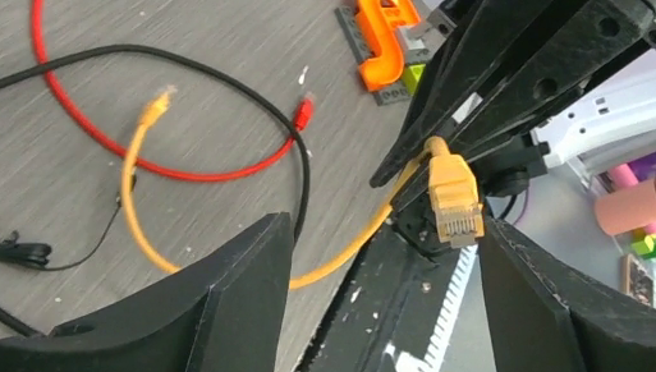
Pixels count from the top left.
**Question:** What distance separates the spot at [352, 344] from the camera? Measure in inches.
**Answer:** It's about 19.8 in away.

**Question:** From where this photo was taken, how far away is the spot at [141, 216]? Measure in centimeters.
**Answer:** Looks like 43.4 cm.

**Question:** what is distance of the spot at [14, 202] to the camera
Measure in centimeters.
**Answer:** I'd say 38.9 cm.

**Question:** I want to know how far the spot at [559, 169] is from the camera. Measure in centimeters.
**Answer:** I'd say 82.7 cm.

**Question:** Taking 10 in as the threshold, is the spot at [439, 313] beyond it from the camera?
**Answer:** yes

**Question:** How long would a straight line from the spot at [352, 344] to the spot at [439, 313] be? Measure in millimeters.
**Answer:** Straight line: 117 mm.

